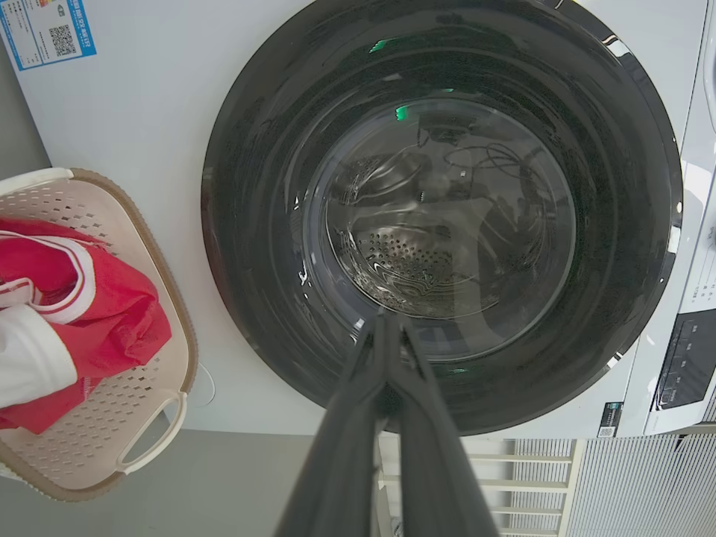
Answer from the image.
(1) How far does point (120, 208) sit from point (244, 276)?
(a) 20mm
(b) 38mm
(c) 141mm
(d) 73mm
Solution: c
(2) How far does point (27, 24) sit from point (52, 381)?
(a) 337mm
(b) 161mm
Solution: a
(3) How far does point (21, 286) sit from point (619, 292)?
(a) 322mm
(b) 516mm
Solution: b
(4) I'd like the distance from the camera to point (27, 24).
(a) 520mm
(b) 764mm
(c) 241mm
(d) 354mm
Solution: d
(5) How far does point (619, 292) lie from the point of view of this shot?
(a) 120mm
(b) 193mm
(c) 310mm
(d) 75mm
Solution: c
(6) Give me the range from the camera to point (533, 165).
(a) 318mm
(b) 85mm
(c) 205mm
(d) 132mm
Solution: a
